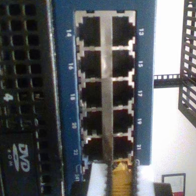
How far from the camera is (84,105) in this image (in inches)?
5.62

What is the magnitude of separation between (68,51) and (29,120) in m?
0.033

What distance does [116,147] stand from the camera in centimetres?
15.2

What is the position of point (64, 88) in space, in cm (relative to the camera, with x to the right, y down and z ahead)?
(-1.5, -0.4, 13.7)

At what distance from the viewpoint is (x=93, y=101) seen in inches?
5.66

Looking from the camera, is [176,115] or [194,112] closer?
[194,112]

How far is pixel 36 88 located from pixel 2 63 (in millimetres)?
16

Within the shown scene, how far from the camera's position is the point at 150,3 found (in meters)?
0.131

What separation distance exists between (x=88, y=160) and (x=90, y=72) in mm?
45

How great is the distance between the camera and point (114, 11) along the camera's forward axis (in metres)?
0.130

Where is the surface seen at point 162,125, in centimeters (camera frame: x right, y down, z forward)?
(57.4, 24.6, 270.6)

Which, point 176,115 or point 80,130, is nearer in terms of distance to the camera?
point 80,130

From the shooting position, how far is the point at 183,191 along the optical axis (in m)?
2.952

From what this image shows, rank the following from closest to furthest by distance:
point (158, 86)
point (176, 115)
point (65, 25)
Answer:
point (65, 25) < point (158, 86) < point (176, 115)

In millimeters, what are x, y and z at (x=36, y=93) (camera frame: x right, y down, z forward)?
(-25, -2, 130)

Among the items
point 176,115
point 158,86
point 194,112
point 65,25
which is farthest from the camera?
point 176,115

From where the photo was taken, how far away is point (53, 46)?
126 mm

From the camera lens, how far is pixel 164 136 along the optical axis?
107.95 inches

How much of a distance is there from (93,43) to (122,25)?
0.048 feet

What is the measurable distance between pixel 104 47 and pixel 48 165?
5.8cm

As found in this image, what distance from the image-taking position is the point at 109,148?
151 millimetres

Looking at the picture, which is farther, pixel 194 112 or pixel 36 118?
pixel 194 112
